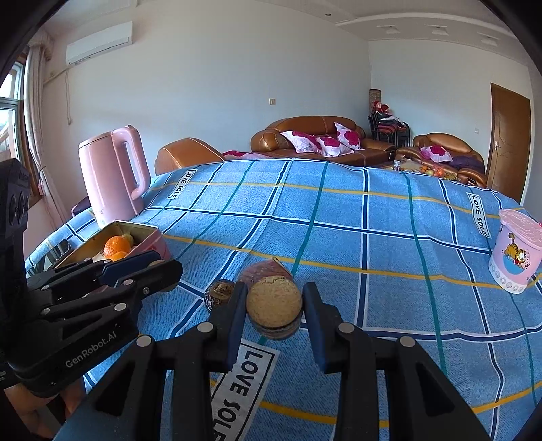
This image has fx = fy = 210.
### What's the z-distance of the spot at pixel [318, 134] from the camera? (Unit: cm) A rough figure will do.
Roughly 256 centimeters

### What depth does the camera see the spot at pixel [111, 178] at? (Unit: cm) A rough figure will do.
Roughly 34 centimeters

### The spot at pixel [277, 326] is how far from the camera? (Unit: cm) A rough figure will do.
Roughly 10 centimeters

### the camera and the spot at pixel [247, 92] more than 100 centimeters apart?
Yep

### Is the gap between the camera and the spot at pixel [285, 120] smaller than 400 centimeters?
Yep

